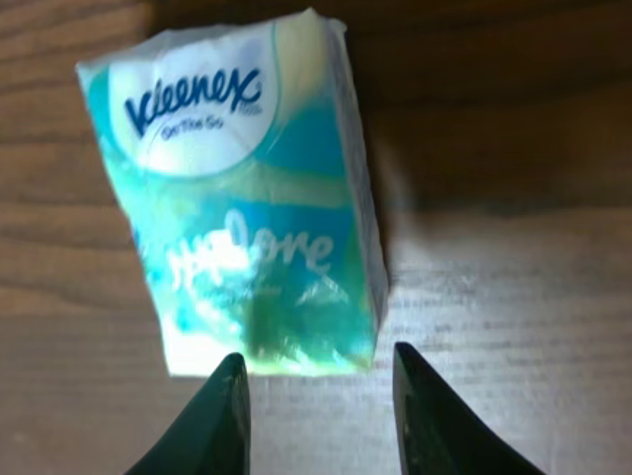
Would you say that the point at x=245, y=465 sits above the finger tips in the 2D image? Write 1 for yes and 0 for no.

0

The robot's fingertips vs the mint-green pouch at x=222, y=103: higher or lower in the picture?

lower

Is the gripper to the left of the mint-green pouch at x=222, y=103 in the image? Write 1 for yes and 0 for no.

0

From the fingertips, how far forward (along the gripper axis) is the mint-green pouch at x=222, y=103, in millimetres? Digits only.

16

